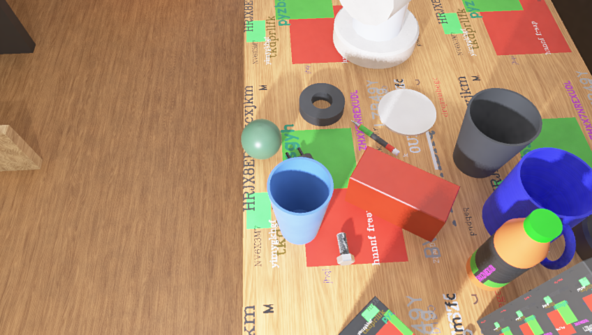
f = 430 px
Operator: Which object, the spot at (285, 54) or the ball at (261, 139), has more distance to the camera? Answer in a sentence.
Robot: The spot at (285, 54) sits farther back.
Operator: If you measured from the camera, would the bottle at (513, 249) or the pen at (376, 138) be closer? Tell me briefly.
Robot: Closer: the bottle
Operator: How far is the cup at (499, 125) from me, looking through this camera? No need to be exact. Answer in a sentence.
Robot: It's about 59 cm away.
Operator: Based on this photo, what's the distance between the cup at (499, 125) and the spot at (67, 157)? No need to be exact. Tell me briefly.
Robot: About 155 cm, straight-line.
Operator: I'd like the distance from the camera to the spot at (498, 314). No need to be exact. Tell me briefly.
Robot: Depth: 45 cm.
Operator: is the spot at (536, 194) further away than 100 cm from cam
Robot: Nope
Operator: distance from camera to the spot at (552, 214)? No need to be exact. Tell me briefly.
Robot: Estimated at 41 cm.
